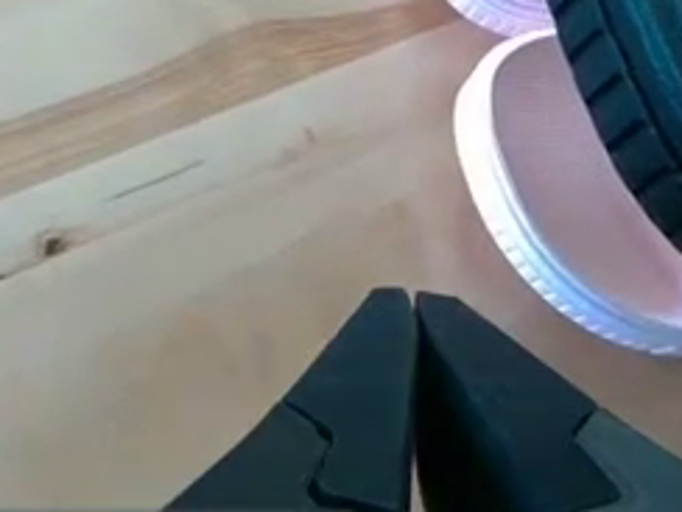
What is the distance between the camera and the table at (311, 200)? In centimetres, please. The table at (311, 200) sits about 25.1 cm away.
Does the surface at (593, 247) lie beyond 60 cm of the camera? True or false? false
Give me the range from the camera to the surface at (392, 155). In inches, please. I'd estimate 10.2 in.
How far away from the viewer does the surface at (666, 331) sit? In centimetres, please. I'd say 24.2 cm.
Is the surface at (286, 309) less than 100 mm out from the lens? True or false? false
